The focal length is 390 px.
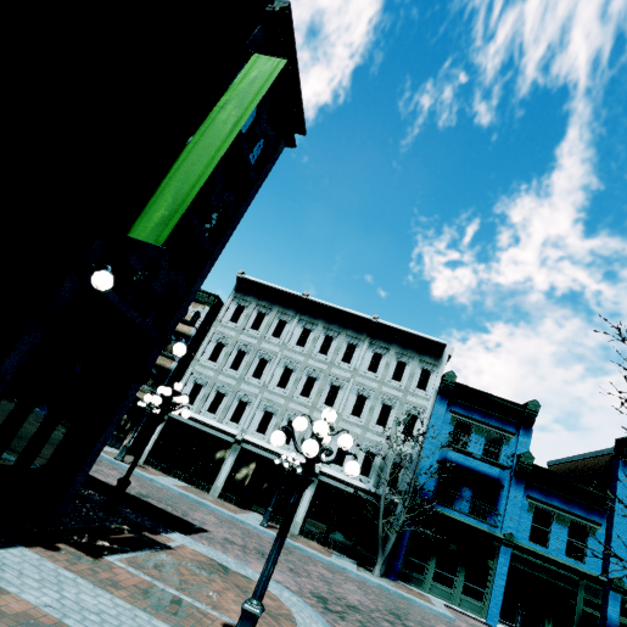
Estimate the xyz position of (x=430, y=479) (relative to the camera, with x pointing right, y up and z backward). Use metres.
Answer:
(6.54, -9.29, -20.97)

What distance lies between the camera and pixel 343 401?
2365 centimetres

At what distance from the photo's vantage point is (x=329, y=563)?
658 inches

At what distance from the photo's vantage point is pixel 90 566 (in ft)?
21.8

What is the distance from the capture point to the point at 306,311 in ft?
87.4

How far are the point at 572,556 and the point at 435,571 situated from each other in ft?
23.3

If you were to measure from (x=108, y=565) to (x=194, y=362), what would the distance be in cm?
1920

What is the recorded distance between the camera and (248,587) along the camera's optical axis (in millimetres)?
9232

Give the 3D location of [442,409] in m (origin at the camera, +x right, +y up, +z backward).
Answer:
(7.65, -5.75, -22.35)

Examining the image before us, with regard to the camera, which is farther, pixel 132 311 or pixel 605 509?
pixel 605 509

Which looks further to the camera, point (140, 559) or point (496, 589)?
point (496, 589)

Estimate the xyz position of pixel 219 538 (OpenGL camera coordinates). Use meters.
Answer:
(-3.15, -7.70, -13.10)

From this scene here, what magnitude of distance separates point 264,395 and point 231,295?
7692 mm

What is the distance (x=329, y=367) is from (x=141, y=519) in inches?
597

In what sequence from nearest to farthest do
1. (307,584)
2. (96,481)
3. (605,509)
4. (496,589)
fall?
(307,584), (96,481), (496,589), (605,509)

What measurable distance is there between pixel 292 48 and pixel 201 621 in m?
12.4

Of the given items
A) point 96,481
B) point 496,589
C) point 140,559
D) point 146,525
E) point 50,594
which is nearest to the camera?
point 50,594

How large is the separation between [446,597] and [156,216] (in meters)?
21.6

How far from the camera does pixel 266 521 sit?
18495 mm

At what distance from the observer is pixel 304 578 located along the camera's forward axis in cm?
1238

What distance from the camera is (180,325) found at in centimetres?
2828

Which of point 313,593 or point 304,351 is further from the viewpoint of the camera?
point 304,351

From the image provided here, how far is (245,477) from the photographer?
22288 mm
